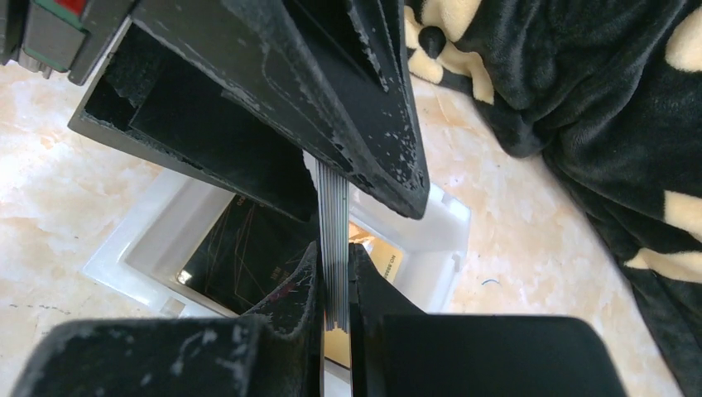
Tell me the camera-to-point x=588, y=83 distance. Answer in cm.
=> 26.1 centimetres
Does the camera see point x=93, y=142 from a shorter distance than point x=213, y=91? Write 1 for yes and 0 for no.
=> 0
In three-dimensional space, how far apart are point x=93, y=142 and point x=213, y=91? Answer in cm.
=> 14.4 centimetres
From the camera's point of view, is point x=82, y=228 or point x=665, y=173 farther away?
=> point x=665, y=173
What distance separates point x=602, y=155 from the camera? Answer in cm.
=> 28.1 centimetres
